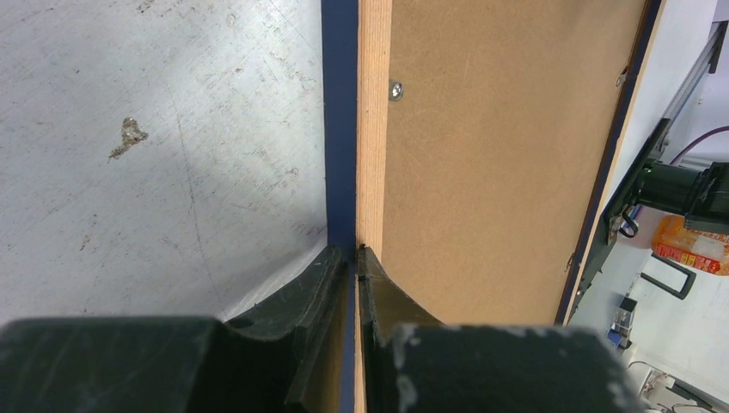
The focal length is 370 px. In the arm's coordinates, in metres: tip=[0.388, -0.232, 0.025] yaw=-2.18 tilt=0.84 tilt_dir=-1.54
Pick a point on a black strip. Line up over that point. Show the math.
Black strip: pixel (623, 102)
Spot straight below the gripper: (329, 240)
Offset right in the picture: about 0.328 m
Offset up in the picture: about 0.029 m
Picture right, in the arm's axes = (cos(yaw), sin(yaw)) = (cos(-2.18), sin(-2.18)) = (-0.572, -0.820)
Picture up, in the arm's axes = (-sin(yaw), cos(yaw)) = (0.820, -0.572)
Move = offset right * picture right + offset up * picture up = 0.328 * (-0.572, -0.820) + 0.029 * (0.820, -0.572) = (-0.164, -0.286) m
Target = tip + move = (0.388, -0.232) + (-0.164, -0.286) = (0.224, -0.518) m
Distance to move = sqrt((-0.164)^2 + (-0.286)^2) = 0.330 m
Lined up before moving (within 0.02 m)? 0.330 >= 0.02, so no
